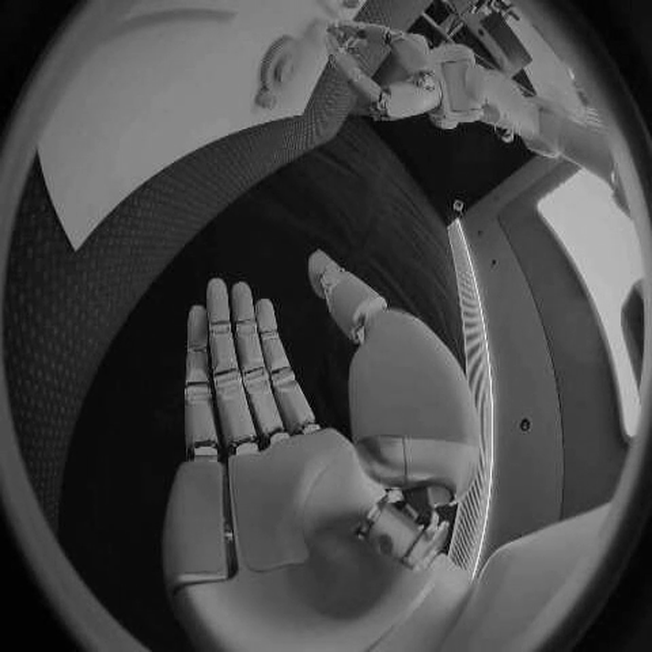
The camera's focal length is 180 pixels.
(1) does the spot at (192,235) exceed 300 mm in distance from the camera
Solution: no
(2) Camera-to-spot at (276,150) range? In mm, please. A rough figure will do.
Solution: 291
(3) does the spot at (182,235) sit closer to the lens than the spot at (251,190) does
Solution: yes
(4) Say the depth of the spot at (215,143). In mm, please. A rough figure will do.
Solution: 142
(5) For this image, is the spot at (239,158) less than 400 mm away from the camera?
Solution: yes
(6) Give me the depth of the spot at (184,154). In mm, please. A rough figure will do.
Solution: 113
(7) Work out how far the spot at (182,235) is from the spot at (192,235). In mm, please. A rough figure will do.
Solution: 25
